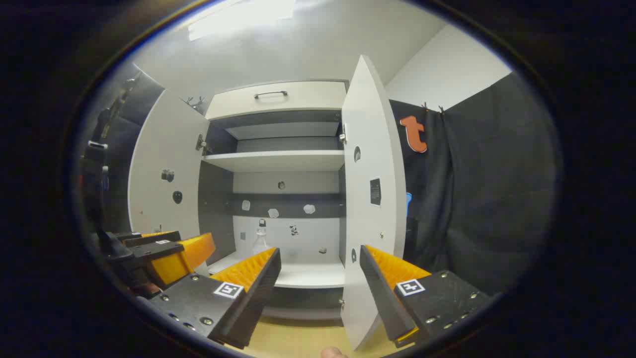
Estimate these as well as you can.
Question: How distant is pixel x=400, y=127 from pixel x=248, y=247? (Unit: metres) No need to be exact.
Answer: Approximately 1.07 m.

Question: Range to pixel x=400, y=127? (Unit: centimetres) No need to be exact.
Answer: Approximately 76 cm.

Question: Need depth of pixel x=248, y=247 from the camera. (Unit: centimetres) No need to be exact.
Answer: Approximately 63 cm.

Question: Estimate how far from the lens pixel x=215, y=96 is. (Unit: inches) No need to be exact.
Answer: Approximately 16 in.

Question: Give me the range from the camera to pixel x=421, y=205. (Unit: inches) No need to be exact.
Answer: Approximately 29 in.

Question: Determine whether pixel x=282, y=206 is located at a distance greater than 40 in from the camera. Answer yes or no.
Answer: No.

